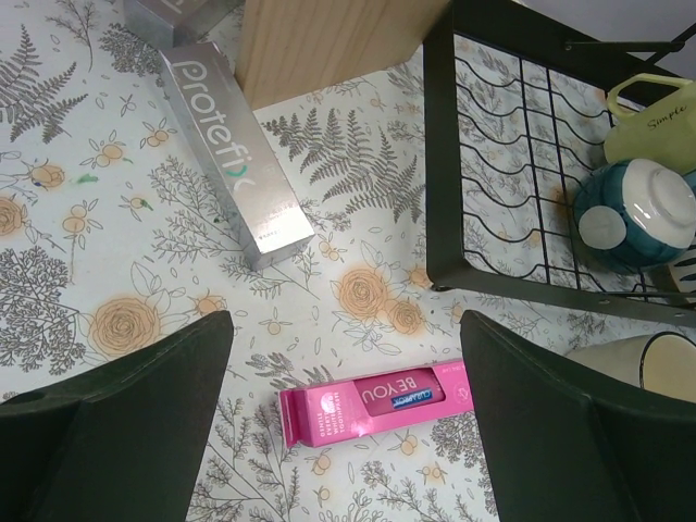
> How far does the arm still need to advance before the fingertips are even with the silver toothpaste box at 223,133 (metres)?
0.182 m
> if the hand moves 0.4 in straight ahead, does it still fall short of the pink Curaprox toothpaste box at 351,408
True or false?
true
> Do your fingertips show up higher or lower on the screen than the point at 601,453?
higher
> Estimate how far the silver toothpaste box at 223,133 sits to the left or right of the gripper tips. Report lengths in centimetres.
left 8.7 cm
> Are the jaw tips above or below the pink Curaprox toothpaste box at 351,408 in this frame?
above
